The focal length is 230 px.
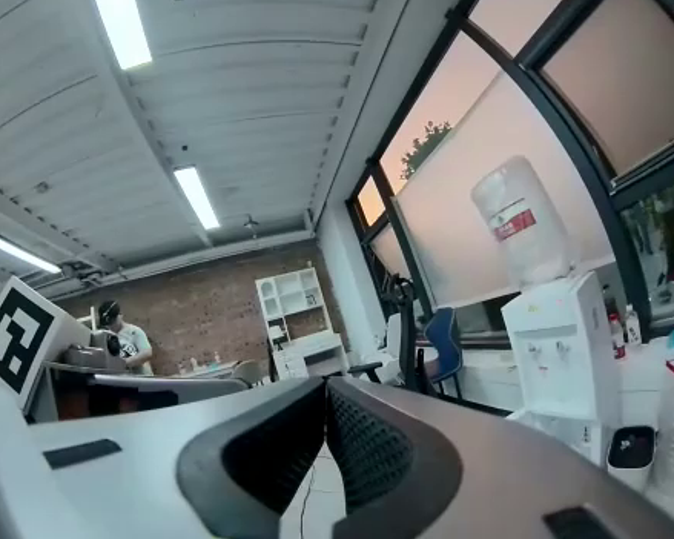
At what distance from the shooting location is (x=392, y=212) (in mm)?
2450

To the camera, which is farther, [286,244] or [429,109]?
[286,244]

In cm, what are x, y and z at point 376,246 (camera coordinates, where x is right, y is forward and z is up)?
(54.2, 311.5, 31.3)

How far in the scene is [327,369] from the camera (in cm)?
348.4

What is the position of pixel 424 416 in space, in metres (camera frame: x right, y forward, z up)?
(0.030, 0.069, -0.050)

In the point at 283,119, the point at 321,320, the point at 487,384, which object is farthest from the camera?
the point at 321,320

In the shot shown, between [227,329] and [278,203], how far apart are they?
2169mm

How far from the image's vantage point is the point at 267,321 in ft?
11.604

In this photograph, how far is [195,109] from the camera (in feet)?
5.074

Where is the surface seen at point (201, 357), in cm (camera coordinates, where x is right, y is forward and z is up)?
(-215.6, 326.5, -140.6)

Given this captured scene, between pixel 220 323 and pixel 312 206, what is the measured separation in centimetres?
246.4

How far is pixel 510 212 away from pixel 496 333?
4.931ft

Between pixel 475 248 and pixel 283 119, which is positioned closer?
pixel 475 248

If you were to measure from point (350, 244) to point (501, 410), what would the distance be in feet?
8.618

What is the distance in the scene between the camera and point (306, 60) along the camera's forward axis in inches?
58.92

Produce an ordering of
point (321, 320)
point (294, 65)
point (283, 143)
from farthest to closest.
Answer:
1. point (321, 320)
2. point (283, 143)
3. point (294, 65)

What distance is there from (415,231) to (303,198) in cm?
196.2

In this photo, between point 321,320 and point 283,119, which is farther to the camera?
point 321,320

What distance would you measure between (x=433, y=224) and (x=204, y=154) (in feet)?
7.734

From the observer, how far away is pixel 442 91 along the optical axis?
1.452 meters

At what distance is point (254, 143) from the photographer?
2172 mm

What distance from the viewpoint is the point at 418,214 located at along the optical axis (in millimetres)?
2168

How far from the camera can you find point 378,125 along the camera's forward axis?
6.954 feet
